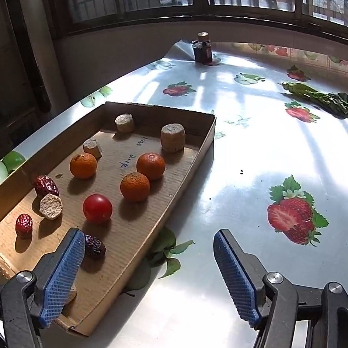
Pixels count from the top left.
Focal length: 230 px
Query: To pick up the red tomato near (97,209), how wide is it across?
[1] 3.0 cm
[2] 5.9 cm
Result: 1
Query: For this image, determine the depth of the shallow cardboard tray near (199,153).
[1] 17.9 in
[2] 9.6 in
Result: 2
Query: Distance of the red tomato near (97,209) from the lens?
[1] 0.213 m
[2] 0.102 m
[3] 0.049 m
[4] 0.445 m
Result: 1
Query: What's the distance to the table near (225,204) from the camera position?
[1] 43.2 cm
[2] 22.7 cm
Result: 2
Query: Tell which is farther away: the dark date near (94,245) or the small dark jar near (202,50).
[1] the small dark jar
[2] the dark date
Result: 1
